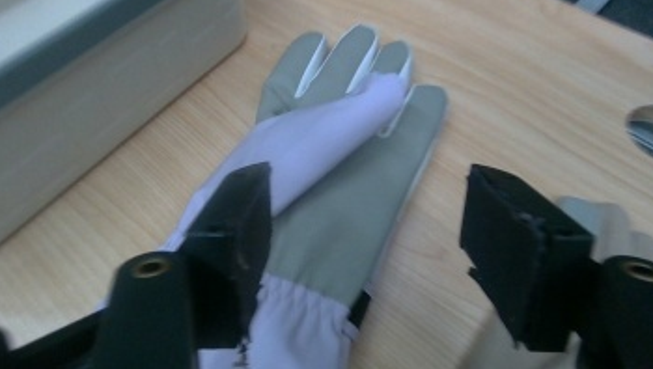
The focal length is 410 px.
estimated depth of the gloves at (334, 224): 19.9 centimeters
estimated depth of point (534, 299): 7.2 centimeters
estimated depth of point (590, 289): 7.0 centimeters
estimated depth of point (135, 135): 25.7 centimeters
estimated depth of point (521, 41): 30.2 centimeters
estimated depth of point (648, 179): 24.3 centimeters
